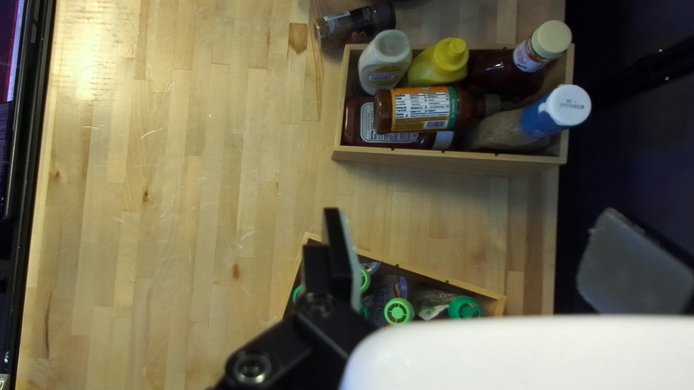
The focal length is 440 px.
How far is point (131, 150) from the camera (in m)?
0.65
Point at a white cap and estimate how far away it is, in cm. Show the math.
Pixel: (567, 103)
Edge pixels: (551, 92), (585, 119)
Apparent size = sqrt((585 - 551)^2 + (119 - 92)^2) = 43 px
True size: about 4.4 cm
Distance from the camera = focal length * true size / apparent size = 440 * 4.4 / 43 = 45.0 cm
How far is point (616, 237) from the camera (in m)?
0.14
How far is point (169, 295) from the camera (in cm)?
63.4
